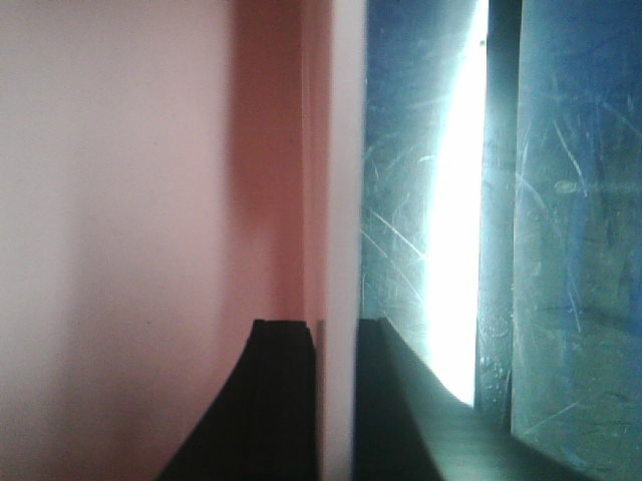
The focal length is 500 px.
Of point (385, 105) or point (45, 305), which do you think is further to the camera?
point (385, 105)

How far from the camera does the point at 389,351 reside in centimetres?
9.1

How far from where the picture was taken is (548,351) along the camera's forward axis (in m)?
0.207

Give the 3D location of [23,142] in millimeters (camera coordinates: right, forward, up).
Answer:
(-100, 170, 28)

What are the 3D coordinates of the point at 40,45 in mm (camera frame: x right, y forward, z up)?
(-94, 169, 60)

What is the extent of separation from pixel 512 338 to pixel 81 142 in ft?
0.594

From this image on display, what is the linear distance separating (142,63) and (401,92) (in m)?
0.103

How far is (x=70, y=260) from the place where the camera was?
17.3 centimetres

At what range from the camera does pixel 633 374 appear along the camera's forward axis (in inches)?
8.06

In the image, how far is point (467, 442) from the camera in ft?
0.217

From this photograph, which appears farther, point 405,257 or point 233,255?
point 405,257

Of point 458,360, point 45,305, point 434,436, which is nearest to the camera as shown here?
point 434,436

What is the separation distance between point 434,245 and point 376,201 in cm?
3.0

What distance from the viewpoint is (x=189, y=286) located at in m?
0.177

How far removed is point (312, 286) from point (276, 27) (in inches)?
3.71

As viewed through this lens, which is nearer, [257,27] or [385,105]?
[257,27]

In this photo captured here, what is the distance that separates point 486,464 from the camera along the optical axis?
0.061 meters

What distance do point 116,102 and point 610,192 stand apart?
0.641 feet

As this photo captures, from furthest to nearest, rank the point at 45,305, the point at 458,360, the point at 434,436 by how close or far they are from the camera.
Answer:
the point at 458,360, the point at 45,305, the point at 434,436

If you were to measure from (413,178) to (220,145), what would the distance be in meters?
0.082

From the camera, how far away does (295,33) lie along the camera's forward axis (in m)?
0.182

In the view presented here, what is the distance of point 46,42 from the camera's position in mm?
170

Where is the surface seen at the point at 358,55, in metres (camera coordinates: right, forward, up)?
(0.009, 0.114, 0.039)
